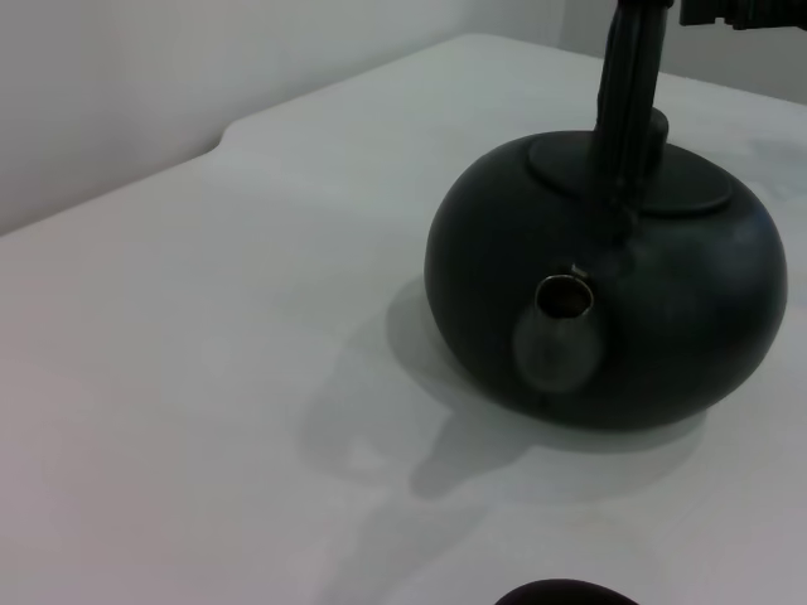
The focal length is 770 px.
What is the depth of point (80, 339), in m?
0.31
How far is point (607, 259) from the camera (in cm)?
24.2
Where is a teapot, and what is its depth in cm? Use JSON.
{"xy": [631, 304], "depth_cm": 24.0}
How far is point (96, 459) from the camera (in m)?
0.26
